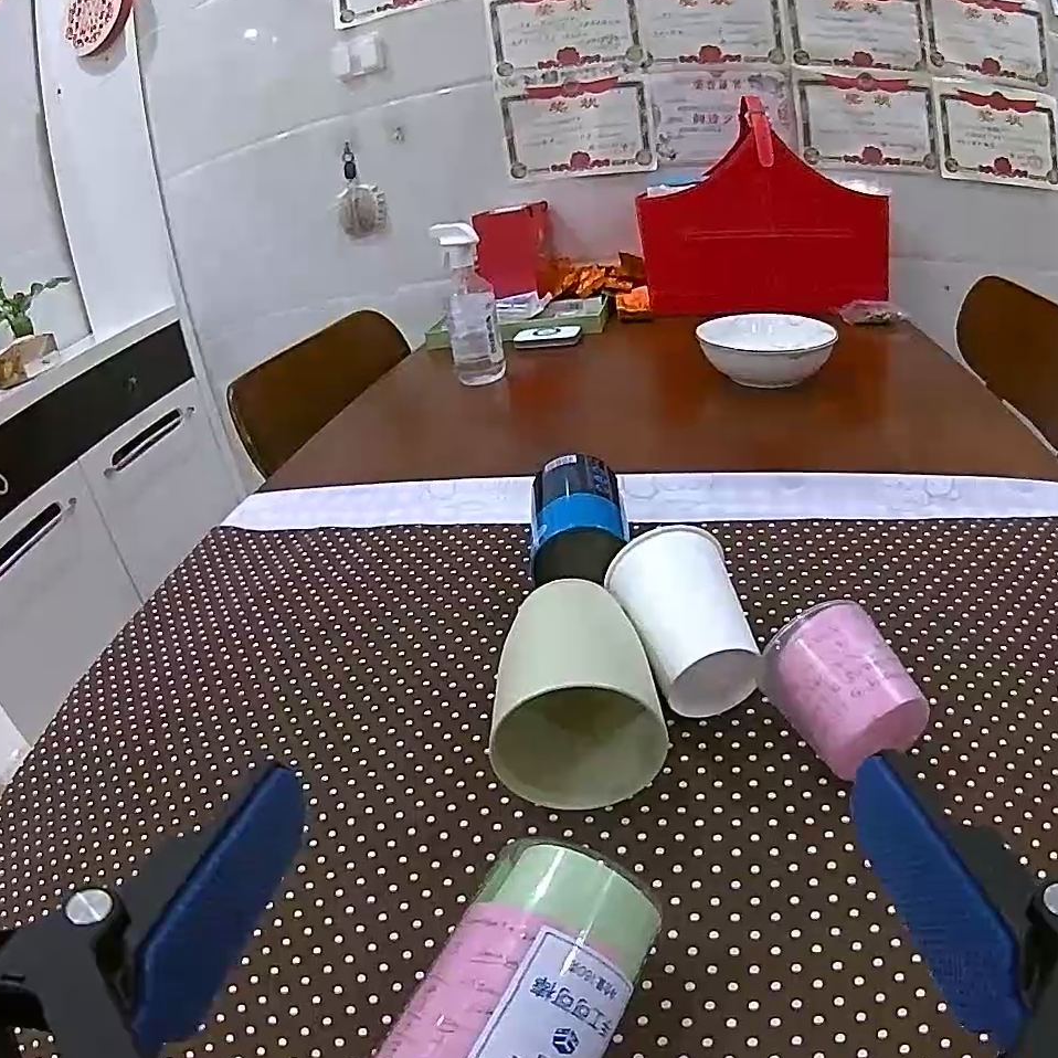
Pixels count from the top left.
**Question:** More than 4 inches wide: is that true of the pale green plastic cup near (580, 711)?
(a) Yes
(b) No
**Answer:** (b) No

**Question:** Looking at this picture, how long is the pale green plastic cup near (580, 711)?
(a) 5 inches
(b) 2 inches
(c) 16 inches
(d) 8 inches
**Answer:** (a) 5 inches

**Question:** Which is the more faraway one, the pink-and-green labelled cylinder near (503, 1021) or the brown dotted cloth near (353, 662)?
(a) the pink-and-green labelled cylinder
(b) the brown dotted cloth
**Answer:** (b) the brown dotted cloth

